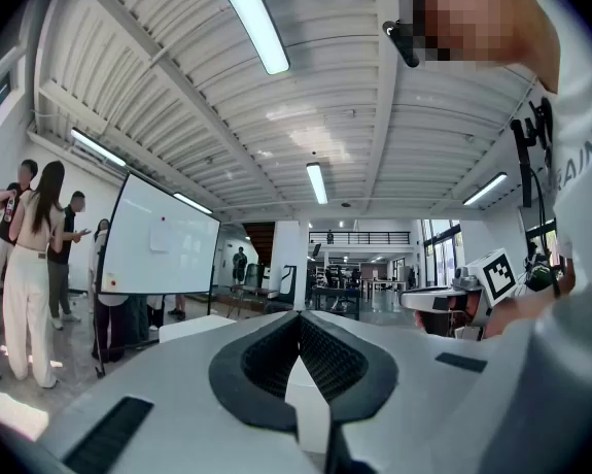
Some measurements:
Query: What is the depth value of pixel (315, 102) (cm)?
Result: 140.8 cm
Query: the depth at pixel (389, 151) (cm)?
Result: 195.8 cm
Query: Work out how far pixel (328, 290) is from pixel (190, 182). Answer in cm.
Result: 396.1 cm
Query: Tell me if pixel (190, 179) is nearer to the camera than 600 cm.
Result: Yes
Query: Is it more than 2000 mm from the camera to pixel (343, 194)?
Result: Yes
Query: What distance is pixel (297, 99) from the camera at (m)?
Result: 1.384 m
